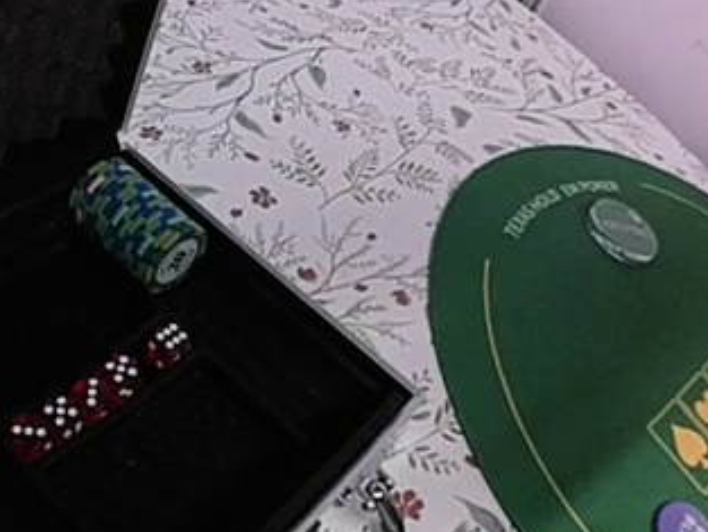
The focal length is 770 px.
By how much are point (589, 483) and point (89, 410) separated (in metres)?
0.258

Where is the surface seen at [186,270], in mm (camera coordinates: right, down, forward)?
(-82, 2, 370)

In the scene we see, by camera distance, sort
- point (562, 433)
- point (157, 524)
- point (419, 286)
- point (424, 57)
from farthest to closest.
point (424, 57) > point (419, 286) > point (562, 433) > point (157, 524)

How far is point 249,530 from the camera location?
293 mm

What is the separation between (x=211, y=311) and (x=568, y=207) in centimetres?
31.0

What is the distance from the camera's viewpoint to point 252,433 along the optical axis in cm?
32.5

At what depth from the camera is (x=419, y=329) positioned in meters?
0.424

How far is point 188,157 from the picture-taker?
45.1cm

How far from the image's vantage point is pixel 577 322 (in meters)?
0.476

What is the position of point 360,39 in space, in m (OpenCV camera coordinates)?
(0.007, -0.189, 0.629)

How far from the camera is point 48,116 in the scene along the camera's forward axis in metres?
0.342

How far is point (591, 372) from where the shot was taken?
17.69 inches

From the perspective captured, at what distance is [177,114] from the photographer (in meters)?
0.476

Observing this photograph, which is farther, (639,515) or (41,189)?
(639,515)

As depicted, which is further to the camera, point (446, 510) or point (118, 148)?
point (118, 148)

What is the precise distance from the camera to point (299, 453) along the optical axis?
1.057ft

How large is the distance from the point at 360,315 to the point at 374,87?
23.4cm

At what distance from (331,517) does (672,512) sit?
201 mm

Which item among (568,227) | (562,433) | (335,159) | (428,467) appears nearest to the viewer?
(428,467)

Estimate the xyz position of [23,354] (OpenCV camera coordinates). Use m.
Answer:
(-0.142, 0.038, 0.310)

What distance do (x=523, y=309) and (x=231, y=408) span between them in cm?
21.0

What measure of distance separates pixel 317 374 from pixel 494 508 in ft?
0.358
